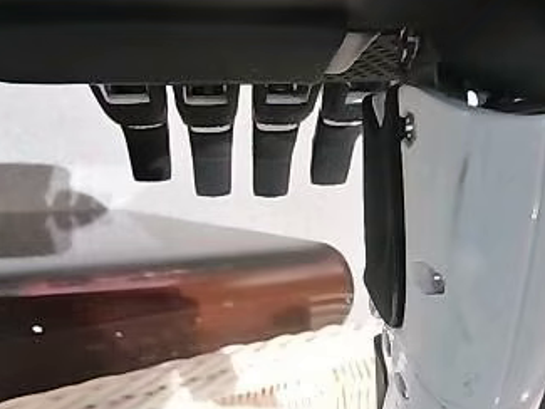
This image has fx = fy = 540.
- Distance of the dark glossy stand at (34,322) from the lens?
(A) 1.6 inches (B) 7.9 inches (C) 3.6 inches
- B
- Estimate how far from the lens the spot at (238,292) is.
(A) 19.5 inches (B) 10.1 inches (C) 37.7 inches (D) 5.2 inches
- B
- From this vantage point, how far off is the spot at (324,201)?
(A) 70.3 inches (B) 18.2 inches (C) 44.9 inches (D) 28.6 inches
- D
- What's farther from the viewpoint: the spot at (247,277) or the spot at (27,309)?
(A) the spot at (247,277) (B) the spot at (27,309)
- A
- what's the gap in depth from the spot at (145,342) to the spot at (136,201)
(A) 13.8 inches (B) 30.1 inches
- A
